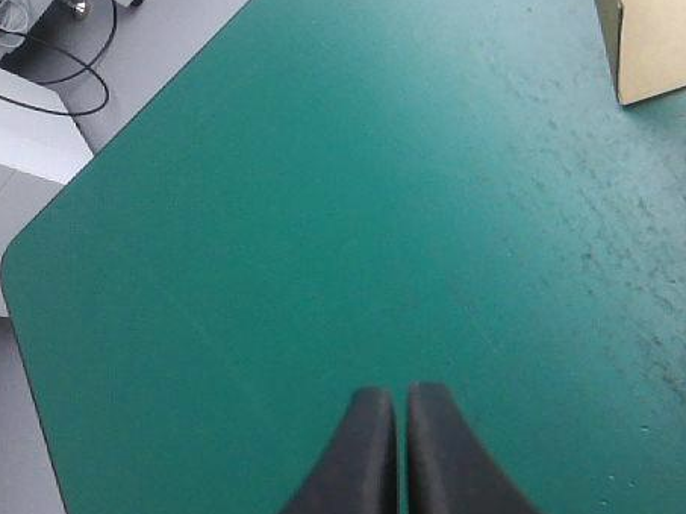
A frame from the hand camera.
Seen from the camera, the point at (x=243, y=445) lies at a depth of 50 cm.
The depth of the point at (x=636, y=287) is 38 cm.
The depth of the point at (x=620, y=394) is 38 cm.
The distance from the camera to the point at (x=576, y=38) is 43 cm.
